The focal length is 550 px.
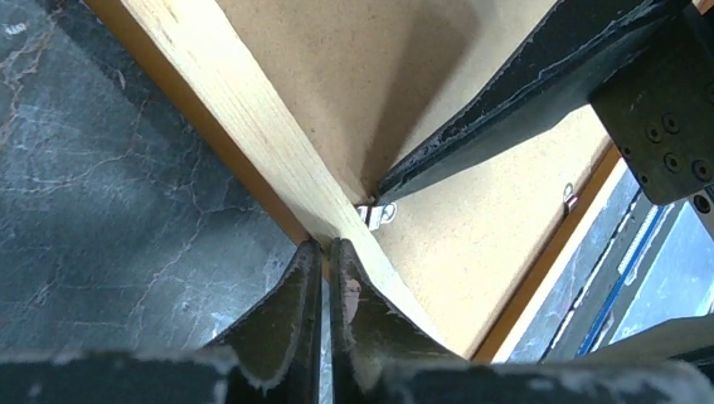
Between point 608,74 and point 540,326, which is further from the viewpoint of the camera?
point 540,326

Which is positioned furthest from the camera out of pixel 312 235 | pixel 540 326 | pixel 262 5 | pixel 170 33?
pixel 540 326

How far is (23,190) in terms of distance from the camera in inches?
4.13

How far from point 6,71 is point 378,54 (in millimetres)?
91

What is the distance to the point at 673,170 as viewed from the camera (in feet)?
0.517

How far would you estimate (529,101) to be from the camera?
13.7 centimetres

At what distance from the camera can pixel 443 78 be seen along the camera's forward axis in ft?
0.572

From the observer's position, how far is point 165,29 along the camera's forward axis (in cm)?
9.5

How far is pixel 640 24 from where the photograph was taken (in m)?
0.123

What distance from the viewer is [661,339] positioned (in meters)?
0.139

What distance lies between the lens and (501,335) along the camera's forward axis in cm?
26.2

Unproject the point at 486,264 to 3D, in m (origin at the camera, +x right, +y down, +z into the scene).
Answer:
(0.056, 0.027, 0.242)

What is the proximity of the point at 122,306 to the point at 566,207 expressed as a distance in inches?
8.85

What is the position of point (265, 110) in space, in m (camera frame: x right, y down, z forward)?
(-0.020, -0.020, 0.116)

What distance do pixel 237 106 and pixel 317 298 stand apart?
1.67 inches

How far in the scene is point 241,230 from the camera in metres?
0.149

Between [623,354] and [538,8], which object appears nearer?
[623,354]

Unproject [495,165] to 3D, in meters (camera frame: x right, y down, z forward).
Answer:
(0.055, -0.015, 0.221)

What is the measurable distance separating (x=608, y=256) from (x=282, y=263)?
12.36 inches

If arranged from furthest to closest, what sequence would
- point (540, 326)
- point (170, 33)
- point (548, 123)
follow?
1. point (540, 326)
2. point (548, 123)
3. point (170, 33)

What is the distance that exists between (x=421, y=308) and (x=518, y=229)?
81mm

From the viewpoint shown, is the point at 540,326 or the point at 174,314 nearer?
the point at 174,314
